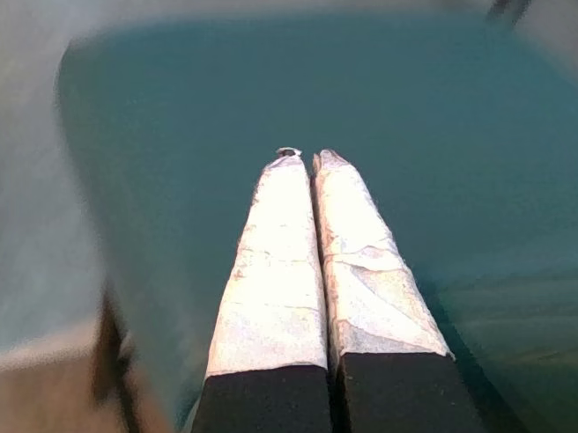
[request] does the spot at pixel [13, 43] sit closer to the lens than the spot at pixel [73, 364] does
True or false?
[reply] False
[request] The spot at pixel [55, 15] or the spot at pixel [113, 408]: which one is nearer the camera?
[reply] The spot at pixel [113, 408]
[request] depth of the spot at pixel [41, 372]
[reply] 33.4 inches
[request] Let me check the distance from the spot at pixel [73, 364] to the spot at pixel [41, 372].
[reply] 1.8 inches
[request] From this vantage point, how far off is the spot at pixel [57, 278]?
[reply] 37.7 inches
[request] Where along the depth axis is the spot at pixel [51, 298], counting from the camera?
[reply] 36.7 inches
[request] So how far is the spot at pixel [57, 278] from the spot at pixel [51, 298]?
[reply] 1.6 inches
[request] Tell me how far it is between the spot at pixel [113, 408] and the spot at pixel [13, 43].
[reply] 39.0 inches
